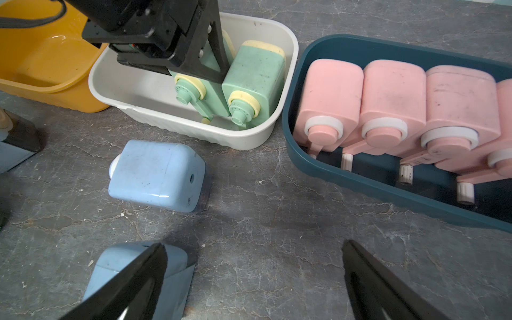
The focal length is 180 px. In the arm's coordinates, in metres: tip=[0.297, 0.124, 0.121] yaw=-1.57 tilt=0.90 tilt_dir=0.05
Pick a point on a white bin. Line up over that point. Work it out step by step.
White bin: at (137, 90)
Going straight down, the gripper lands at: (259, 250)
Offset right in the image ≈ -0.194 m
Offset up in the image ≈ 0.215 m
Image right, in the arm's axes = (cos(yaw), sin(yaw)) = (cos(-1.57), sin(-1.57)) = (0.001, -1.000)
Image up, in the arm's axes = (-sin(yaw), cos(yaw)) = (1.000, 0.001)
Move = offset right × image right + offset up × image up = -0.194 × (0.001, -1.000) + 0.215 × (1.000, 0.001) = (0.215, 0.194) m
Goal = tip + move = (0.297, 0.124) + (0.215, 0.194) = (0.512, 0.318) m
Length of the move = √(0.215² + 0.194²) = 0.290 m
Lined up before the move (within 0.02 m)? 0.290 ≥ 0.02, so no
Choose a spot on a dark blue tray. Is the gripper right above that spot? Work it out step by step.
Dark blue tray: at (370, 50)
Going straight down, the gripper lands at: (259, 250)
Offset right in the image ≈ 0.140 m
Offset up in the image ≈ 0.206 m
Image right, in the arm's axes = (cos(yaw), sin(yaw)) = (cos(-1.57), sin(-1.57)) = (0.001, -1.000)
Image up, in the arm's axes = (-sin(yaw), cos(yaw)) = (1.000, 0.001)
Move = offset right × image right + offset up × image up = 0.140 × (0.001, -1.000) + 0.206 × (1.000, 0.001) = (0.206, -0.140) m
Goal = tip + move = (0.297, 0.124) + (0.206, -0.140) = (0.503, -0.016) m
Length of the move = √(0.206² + (-0.140)²) = 0.249 m
Lined up (within 0.02 m)? 0.249 ≥ 0.02, so no
